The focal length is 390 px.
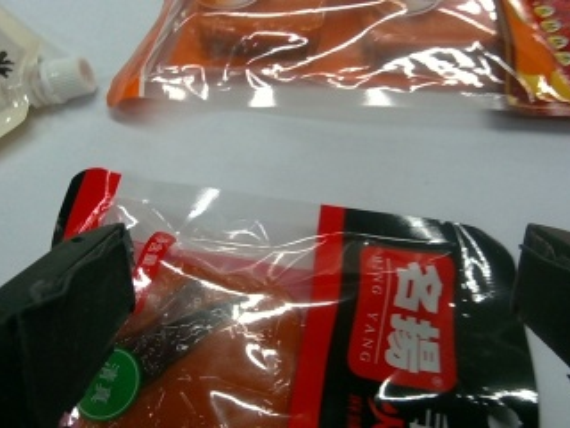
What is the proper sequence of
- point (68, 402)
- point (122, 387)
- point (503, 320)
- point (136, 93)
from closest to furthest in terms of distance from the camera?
point (68, 402) → point (122, 387) → point (503, 320) → point (136, 93)

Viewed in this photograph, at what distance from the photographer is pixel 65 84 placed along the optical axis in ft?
0.58

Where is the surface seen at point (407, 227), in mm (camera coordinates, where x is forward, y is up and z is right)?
(131, -4, 41)

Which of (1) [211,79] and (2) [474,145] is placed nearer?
(2) [474,145]

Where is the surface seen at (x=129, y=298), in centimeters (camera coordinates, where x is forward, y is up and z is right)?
(8.5, -1.9, -3.4)

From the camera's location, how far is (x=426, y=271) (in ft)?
0.41

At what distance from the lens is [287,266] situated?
4.84 inches

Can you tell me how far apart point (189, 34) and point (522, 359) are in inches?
7.47

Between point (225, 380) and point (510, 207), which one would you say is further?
point (510, 207)

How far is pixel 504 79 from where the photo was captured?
0.552ft

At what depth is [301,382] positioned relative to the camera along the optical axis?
10.6cm

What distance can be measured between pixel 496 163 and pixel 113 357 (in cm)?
15.3

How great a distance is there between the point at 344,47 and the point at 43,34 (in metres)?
0.17

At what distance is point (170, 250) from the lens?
0.405 ft

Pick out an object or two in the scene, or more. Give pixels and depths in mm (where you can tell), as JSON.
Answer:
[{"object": "orange multi-pack", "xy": [312, 45], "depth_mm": 180}, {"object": "clear window", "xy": [408, 329]}]

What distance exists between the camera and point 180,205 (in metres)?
0.14

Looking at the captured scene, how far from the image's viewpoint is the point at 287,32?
7.12 inches
